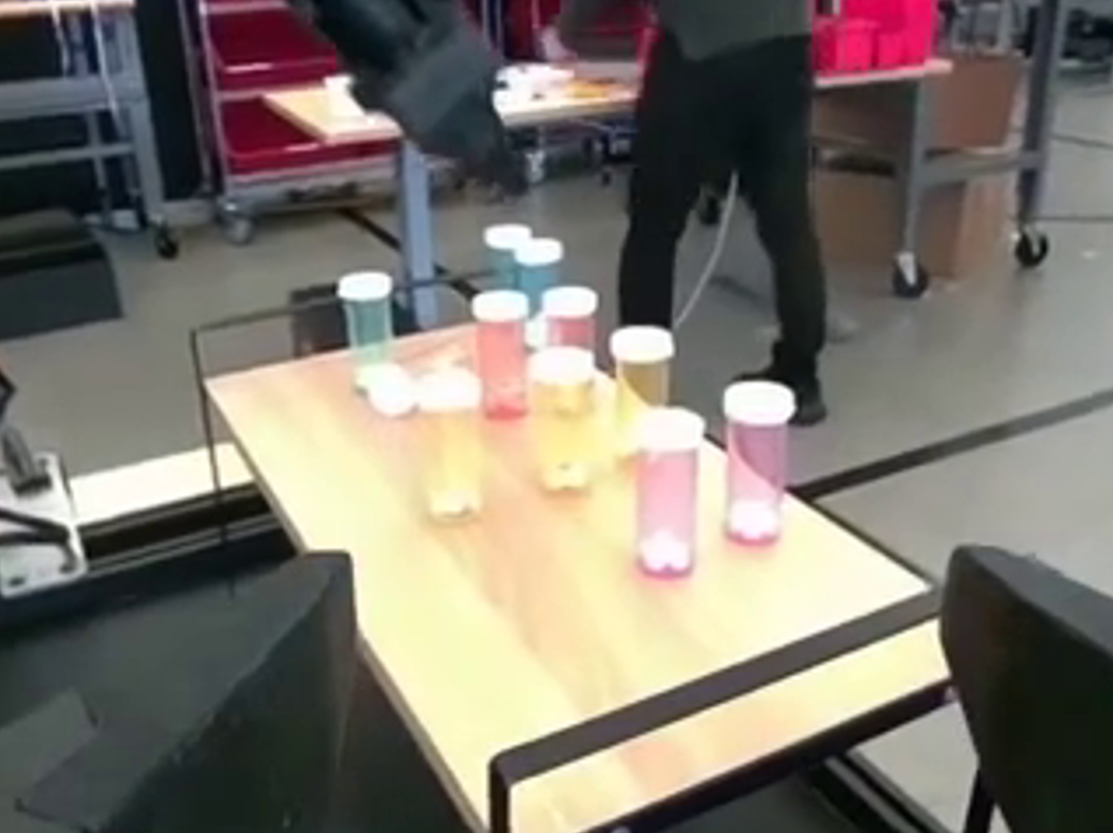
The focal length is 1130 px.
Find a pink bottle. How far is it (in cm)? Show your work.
Position in the image: (761, 404)
Edges: (759, 383), (759, 544)
Size in the image = 544 − 383 = 161 px
Actual size ≈ 6.5 cm
Depth = focal length × actual size ÷ size in the image = 1130 × 6.5 ÷ 161 = 45.6 cm
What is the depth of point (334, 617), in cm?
9.7
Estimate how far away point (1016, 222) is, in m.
3.86
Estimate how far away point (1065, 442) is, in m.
2.66
